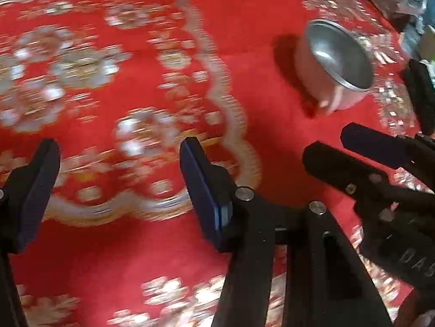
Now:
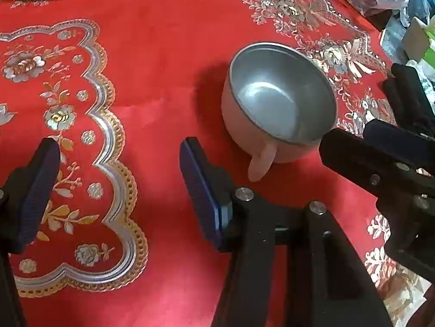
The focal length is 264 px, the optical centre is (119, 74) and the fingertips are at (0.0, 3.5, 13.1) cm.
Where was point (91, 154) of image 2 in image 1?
[205, 89]
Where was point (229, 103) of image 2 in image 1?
[308, 58]
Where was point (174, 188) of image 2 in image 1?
[272, 120]
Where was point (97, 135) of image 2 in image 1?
[209, 75]
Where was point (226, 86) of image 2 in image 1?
[300, 49]
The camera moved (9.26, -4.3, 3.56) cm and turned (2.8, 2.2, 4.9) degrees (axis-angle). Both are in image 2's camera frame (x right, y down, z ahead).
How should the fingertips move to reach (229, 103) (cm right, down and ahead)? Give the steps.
In image 1: (308, 58)
Lens distortion: too large to triangulate
Depth by eye ≈ 17.9 cm
Right of the camera ≈ 8.0 cm
Down from the camera ≈ 2.1 cm
Offset = (right, down, depth) - fingertips = (8.0, 2.1, 17.9) - (0.0, 3.5, 13.1) = (8.0, -1.4, 4.8) cm
Is that point where the fingertips would close? no
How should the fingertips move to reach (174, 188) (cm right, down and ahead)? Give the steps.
In image 1: (272, 120)
Lens distortion: too large to triangulate
Depth by eye ≈ 17.4 cm
Right of the camera ≈ 4.0 cm
Down from the camera ≈ 8.2 cm
Offset = (right, down, depth) - fingertips = (4.0, 8.2, 17.4) - (0.0, 3.5, 13.1) = (4.0, 4.7, 4.3) cm
Is that point where the fingertips would close? no
